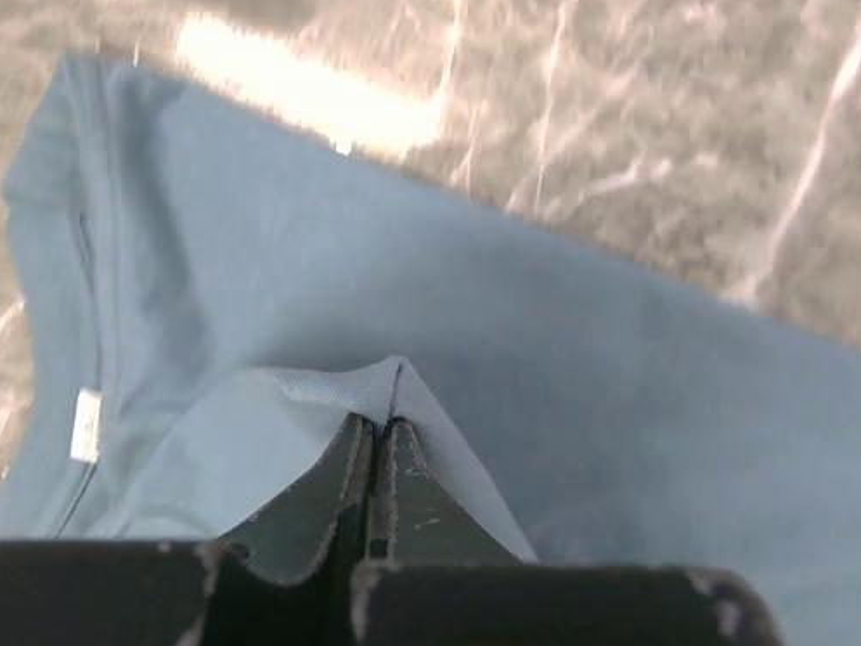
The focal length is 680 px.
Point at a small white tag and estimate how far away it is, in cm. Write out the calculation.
Position in the image: (85, 425)
Edge pixels: (83, 462), (89, 390)
Apparent size = √((89 - 83)² + (462 - 390)²) = 72 px
Actual size ≈ 2.7 cm
Distance from the camera = focal length · actual size / apparent size = 680 · 2.7 / 72 = 25.5 cm
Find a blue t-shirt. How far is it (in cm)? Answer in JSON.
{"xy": [603, 380], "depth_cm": 23.6}
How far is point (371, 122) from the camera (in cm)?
22.0
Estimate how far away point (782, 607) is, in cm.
24.7
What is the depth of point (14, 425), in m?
0.25
